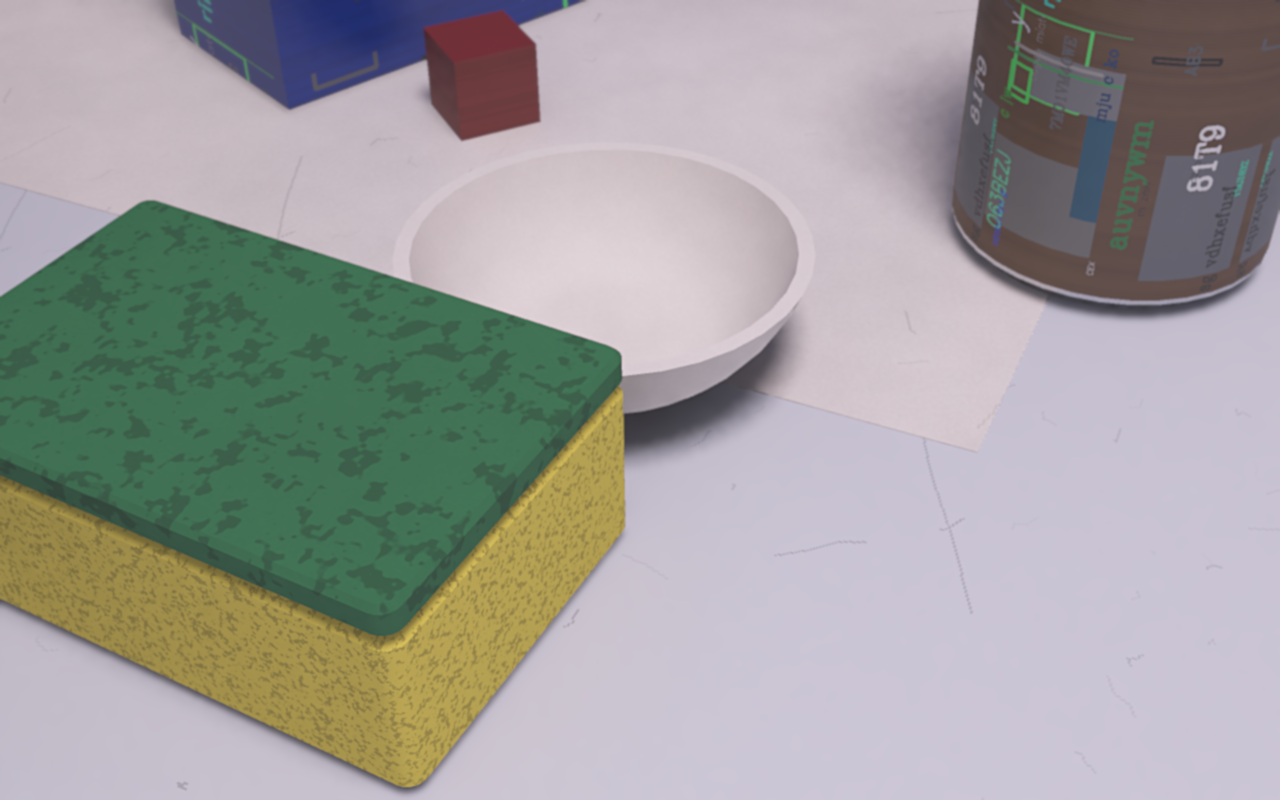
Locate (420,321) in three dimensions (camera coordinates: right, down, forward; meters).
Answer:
(-0.035, -0.013, 0.250)

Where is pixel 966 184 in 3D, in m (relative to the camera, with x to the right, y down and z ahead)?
(0.068, -0.045, 0.324)

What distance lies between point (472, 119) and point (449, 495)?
17.2cm

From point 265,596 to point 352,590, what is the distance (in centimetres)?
1.7

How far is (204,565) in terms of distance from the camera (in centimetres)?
21.7

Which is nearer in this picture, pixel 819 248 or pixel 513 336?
pixel 513 336

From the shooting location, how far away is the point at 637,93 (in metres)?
0.39

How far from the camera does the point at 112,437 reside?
0.748 feet

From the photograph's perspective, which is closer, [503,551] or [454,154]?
[503,551]

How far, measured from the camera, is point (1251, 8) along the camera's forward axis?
0.889ft

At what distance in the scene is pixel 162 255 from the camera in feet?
0.87

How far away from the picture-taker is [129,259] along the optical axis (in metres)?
0.26

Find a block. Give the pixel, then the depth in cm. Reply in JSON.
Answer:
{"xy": [482, 74], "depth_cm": 36.4}

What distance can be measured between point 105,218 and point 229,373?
12.6 centimetres

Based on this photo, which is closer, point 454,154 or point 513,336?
point 513,336

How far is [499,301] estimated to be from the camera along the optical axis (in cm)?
31.0

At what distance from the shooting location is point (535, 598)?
0.788 feet

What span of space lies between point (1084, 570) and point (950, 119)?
0.15 meters
